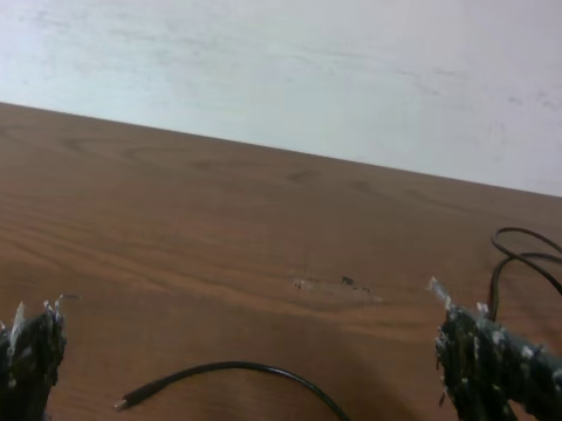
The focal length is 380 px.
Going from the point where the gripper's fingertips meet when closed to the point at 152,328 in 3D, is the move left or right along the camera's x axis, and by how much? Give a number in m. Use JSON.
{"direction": "left", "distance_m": 0.089}

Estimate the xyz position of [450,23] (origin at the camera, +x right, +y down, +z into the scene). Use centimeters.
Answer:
(21.7, -24.1, 51.0)

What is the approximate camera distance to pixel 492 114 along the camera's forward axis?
0.565 m

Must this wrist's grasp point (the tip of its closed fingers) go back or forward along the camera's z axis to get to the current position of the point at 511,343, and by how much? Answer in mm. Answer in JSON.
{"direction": "back", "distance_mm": 19}

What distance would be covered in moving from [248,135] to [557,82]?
0.426 m

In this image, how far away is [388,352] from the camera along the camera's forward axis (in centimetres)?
30.7

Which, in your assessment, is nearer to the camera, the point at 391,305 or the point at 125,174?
the point at 391,305

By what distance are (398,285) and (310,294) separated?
90 millimetres

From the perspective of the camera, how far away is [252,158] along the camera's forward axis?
1.843 feet

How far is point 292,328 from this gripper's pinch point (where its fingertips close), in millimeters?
225

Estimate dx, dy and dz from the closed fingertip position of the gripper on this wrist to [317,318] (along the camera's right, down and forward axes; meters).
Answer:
(0.040, 0.056, 0.228)

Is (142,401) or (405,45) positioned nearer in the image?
(142,401)

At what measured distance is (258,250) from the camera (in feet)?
1.266

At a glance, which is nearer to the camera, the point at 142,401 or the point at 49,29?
the point at 142,401

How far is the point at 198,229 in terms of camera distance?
39.7 cm

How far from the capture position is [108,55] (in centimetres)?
56.0

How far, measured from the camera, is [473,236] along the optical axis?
47.8 centimetres

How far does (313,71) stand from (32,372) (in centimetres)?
53.8

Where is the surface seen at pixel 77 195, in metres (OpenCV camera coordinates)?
(-0.232, -0.017, 0.412)

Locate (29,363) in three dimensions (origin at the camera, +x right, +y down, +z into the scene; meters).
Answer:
(-0.057, 0.035, 0.080)

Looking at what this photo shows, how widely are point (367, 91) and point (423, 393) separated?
1.357 feet

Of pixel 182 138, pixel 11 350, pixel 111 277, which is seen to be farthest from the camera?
pixel 182 138

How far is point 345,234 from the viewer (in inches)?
17.21

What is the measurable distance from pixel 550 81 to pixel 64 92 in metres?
0.720

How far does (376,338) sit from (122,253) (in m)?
0.238

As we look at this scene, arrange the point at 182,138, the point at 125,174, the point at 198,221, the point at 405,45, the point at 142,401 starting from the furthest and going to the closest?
the point at 182,138, the point at 405,45, the point at 125,174, the point at 198,221, the point at 142,401

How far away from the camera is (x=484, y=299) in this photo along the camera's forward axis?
0.382m
